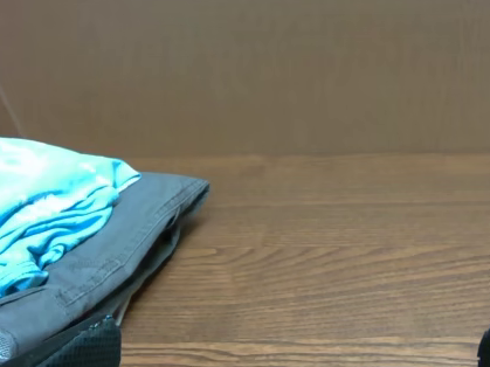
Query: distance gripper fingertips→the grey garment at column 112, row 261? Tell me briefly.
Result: roughly 248 mm
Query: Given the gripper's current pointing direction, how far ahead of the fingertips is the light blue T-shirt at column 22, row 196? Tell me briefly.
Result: Around 206 mm forward.
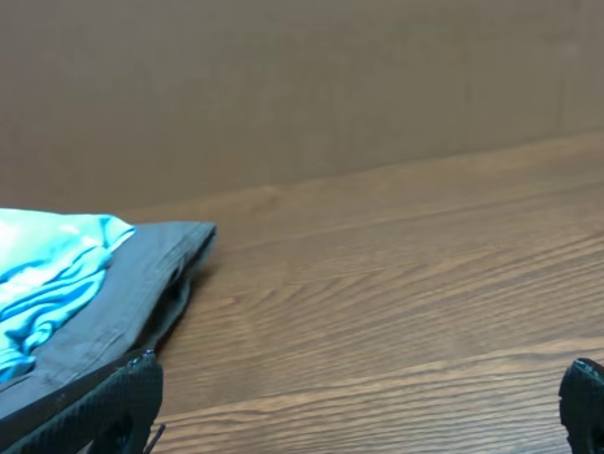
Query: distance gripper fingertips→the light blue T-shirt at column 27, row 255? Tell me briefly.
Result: roughly 340 mm
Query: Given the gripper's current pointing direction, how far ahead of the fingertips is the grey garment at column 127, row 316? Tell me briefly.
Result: Around 168 mm forward.
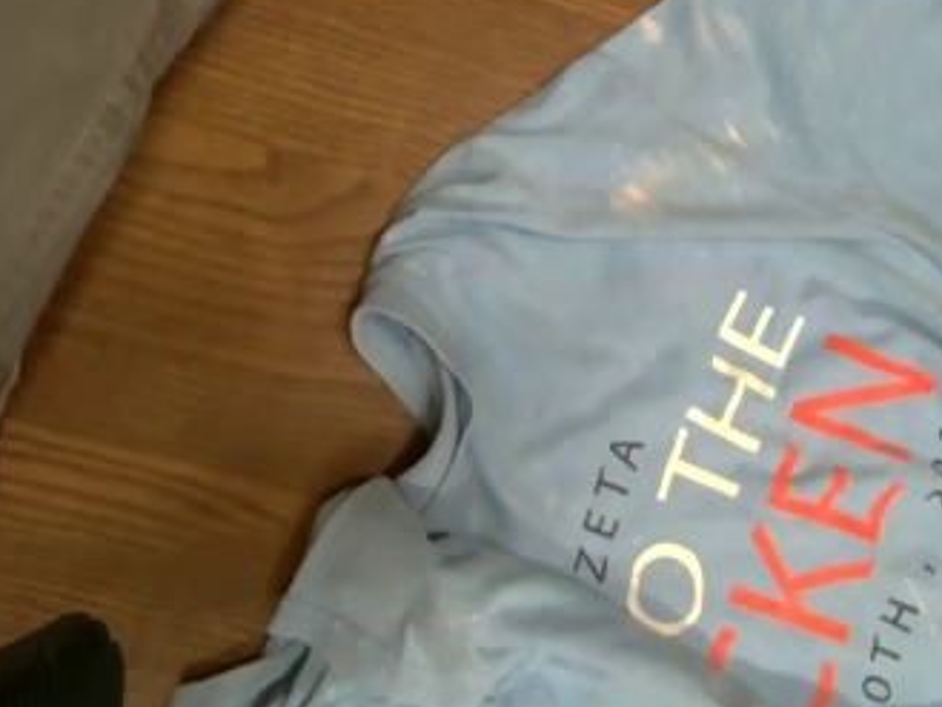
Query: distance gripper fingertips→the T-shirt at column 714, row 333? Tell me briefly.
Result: roughly 295 mm
